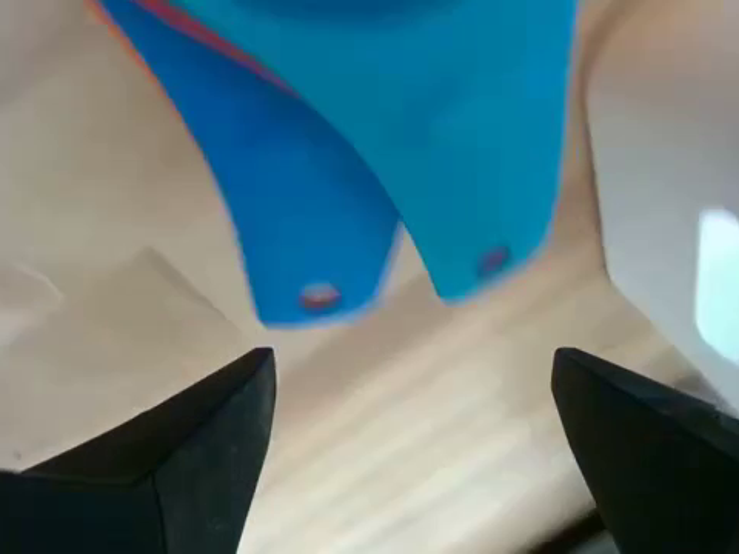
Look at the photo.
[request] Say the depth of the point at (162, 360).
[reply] 6.6 in
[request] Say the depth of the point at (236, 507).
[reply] 3.3 in
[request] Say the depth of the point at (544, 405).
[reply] 10.3 in
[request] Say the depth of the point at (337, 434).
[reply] 8.7 in
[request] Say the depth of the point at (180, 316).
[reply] 6.3 in
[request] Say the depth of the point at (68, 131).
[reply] 4.8 in
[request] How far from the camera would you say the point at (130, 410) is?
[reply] 6.9 in
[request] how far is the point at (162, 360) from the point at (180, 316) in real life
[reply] 0.8 in
